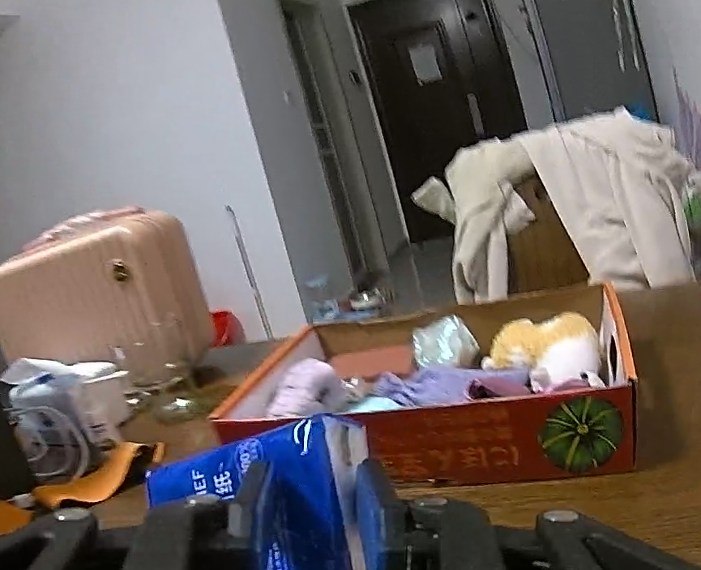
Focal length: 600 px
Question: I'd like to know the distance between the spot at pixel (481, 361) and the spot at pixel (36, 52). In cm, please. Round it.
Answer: 355 cm

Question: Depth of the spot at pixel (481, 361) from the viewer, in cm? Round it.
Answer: 60 cm

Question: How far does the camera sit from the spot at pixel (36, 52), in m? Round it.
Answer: 3.10 m

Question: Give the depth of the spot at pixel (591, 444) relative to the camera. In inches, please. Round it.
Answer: 15 in

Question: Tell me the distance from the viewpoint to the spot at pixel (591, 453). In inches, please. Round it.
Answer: 15 in

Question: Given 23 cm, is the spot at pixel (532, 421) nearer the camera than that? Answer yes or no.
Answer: No

